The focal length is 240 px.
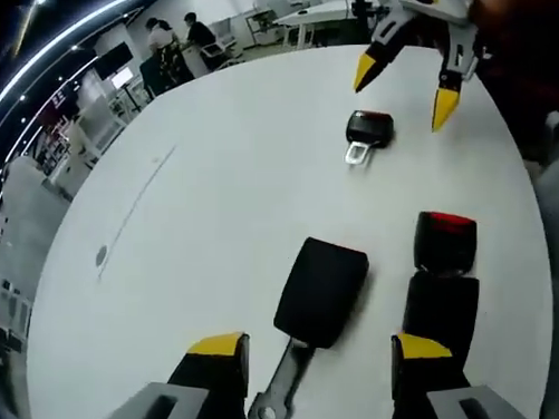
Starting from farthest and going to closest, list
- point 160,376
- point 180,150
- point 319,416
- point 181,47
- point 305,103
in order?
1. point 181,47
2. point 180,150
3. point 305,103
4. point 160,376
5. point 319,416

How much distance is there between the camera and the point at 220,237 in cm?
25.3

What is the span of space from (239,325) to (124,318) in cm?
18.6

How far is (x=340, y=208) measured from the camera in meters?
0.22

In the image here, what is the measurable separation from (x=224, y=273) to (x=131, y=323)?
0.16 metres

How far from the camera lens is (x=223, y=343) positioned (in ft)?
0.30

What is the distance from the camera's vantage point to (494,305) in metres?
0.12

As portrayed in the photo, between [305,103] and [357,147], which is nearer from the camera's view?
[357,147]

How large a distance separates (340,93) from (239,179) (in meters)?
0.22

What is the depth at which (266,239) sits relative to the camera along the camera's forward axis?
231 mm

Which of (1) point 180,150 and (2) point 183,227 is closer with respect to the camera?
(2) point 183,227

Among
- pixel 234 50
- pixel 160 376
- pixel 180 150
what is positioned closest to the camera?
pixel 160 376

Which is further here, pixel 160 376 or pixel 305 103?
pixel 305 103

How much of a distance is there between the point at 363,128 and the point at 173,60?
3107 mm

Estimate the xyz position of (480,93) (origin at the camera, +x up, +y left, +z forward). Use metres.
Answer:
(0.210, -0.329, 0.255)

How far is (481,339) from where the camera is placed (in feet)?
0.35

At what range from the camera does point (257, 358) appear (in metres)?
0.17

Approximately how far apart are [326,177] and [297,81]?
11.19 inches

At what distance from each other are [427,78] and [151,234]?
52.1 cm

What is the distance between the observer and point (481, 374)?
0.09 m

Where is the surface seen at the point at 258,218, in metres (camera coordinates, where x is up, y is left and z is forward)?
(-0.010, 0.023, 0.249)

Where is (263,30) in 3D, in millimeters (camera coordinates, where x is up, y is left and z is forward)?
(2971, 394, 3103)

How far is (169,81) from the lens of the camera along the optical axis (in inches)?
92.65
